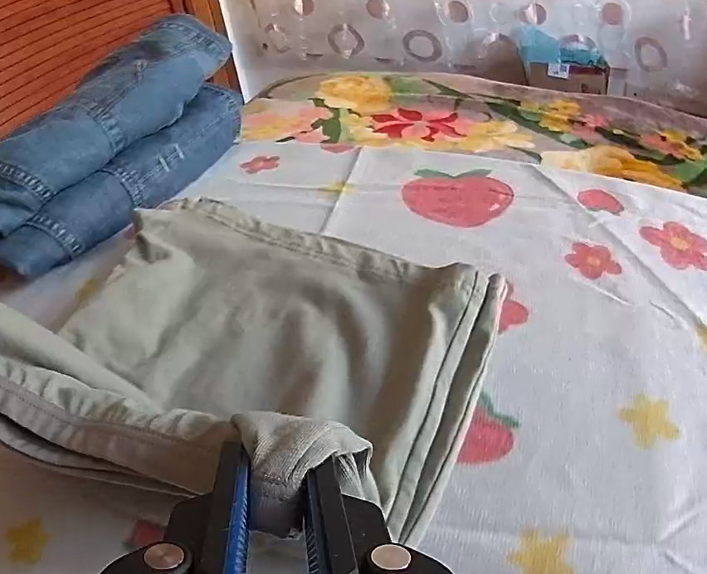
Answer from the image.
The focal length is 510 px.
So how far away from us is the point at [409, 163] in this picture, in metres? 0.415 metres.
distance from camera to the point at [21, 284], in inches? 12.6 inches.
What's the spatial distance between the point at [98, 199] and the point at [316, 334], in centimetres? 21.6 centimetres.
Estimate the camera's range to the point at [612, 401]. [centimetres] 22.1 centimetres.
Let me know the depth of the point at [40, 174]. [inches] 12.3 inches.
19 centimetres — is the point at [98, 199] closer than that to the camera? No.
